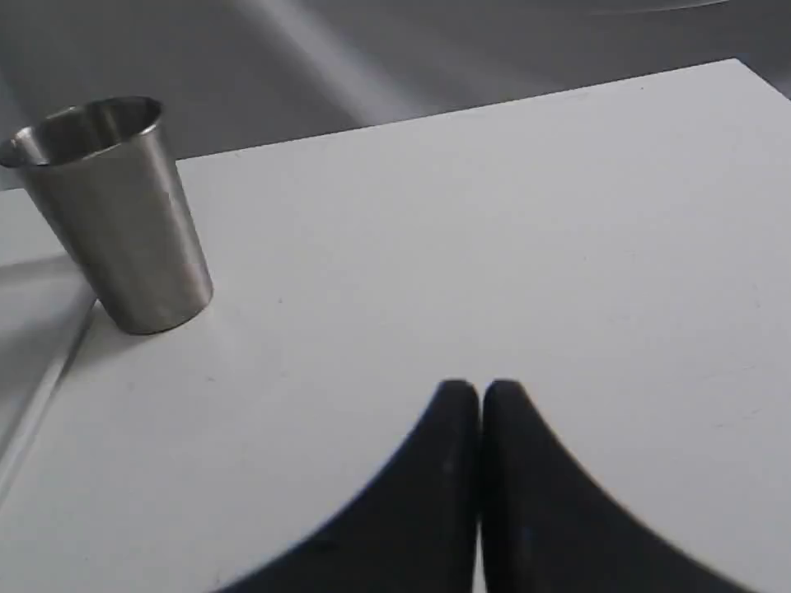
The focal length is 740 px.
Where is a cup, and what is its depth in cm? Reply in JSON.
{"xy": [114, 215], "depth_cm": 40.9}
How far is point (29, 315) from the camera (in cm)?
49.0
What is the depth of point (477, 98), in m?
1.306
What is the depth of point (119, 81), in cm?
111.7
